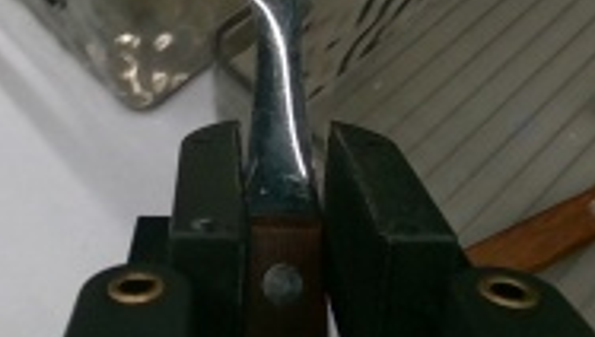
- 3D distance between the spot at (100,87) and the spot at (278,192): 18.4 cm.
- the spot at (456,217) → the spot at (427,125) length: 3.6 cm.
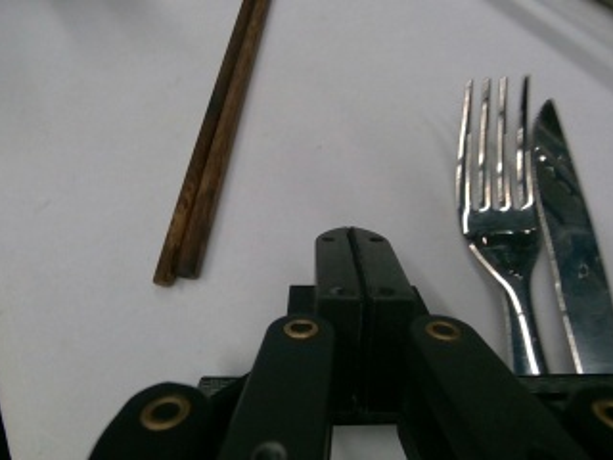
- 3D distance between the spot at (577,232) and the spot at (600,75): 7.2 cm.
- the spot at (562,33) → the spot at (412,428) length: 17.0 cm.
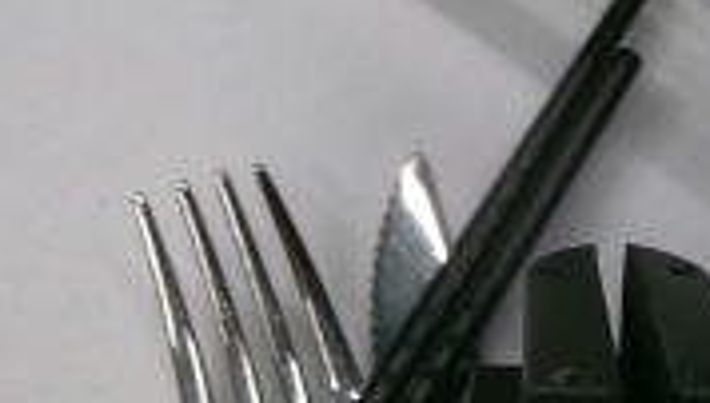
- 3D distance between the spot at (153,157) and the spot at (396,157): 3.7 cm.
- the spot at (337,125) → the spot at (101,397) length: 5.0 cm.
